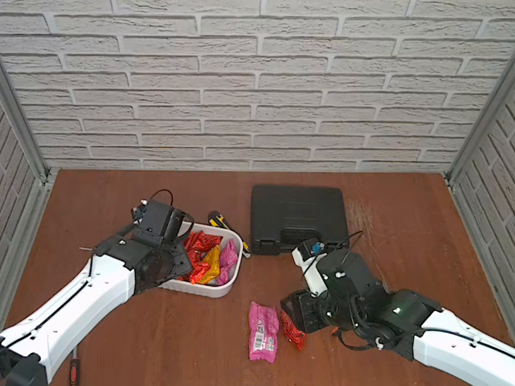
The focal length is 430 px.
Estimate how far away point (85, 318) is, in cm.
51.1
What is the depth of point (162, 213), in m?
0.667
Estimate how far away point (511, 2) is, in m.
0.889
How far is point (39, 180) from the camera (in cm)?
126.4
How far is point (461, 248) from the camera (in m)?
1.083
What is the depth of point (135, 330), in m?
0.933
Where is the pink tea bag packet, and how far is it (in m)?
(263, 319), 0.912 m
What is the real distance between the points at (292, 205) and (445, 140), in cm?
47.2
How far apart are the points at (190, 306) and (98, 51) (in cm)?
61.5
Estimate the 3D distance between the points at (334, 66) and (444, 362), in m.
0.727
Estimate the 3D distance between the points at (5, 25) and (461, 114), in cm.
111.1
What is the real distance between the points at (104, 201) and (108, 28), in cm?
44.8
